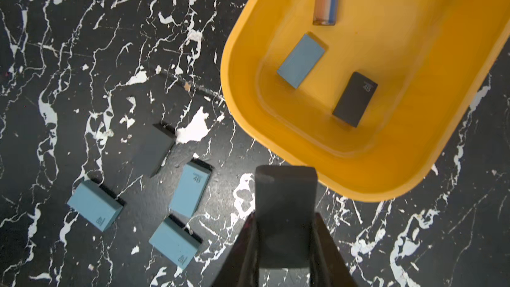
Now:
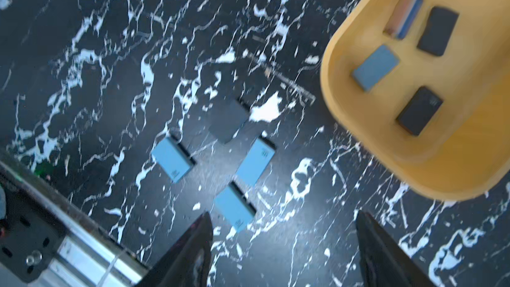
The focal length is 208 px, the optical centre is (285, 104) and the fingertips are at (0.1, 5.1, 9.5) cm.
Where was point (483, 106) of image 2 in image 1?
[418, 82]
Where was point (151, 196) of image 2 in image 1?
[81, 250]
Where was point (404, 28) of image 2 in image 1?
[327, 11]
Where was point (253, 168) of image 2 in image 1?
[187, 197]
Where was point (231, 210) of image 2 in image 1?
[171, 246]
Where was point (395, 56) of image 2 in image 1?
[321, 43]
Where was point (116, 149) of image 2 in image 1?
[29, 207]
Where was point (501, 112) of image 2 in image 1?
[433, 87]
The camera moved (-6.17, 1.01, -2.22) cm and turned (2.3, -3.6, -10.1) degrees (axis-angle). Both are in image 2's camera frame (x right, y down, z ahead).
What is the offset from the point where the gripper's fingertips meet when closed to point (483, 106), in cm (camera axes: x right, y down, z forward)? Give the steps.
Match in image 1: (418, 82)
Lens distortion: small
With the camera's turn undone = (418, 82) rotated by (-2.3, 3.6, 10.1) degrees = (438, 115)
Disparity in x = 438 − 483 = -45 px
Pixels from centre = 438 − 285 = 153 px
Depth = (focal length × move right − pixels from centre × move ahead) ÷ disparity = (208 × (-6.17) − 153 × (-2.22)) ÷ (-45) = (-1283.36 − (-339.66)) ÷ (-45) = -943.7 ÷ (-45) = 21.0 cm
Right of the camera = (x − centre x) × depth ÷ focal length = (483 − 285) × 21.0 ÷ 208 = 20.0 cm
Down from the camera = (y − centre y) × depth ÷ focal length = (106 − 104) × 21.0 ÷ 208 = 0.2 cm
Offset = (right, down, depth) − fingertips = (20.0, 0.2, 21.0) − (0.1, 5.1, 9.5) = (19.9, -4.9, 11.5) cm
Between the fingers? no
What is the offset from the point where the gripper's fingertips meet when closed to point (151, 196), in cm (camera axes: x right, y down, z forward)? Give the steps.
Match in image 1: (81, 250)
Lens distortion: small
With the camera's turn undone = (81, 250) rotated by (-2.3, 3.6, 10.1) degrees = (79, 217)
Disparity in x = 79 − 151 = -72 px
Pixels from centre = 79 − 285 = -206 px
Depth = (focal length × move right − pixels from centre × move ahead) ÷ disparity = (208 × (-6.17) − (-206) × (-2.22)) ÷ (-72) = (-1283.36 − 457.32) ÷ (-72) = -1740.68 ÷ (-72) = 24.2 cm
Right of the camera ≈ -15.6 cm
Down from the camera ≈ 10.0 cm
Offset = (right, down, depth) − fingertips = (-15.6, 10.0, 24.2) − (0.1, 5.1, 9.5) = (-15.7, 4.9, 14.7) cm
Between the fingers? no
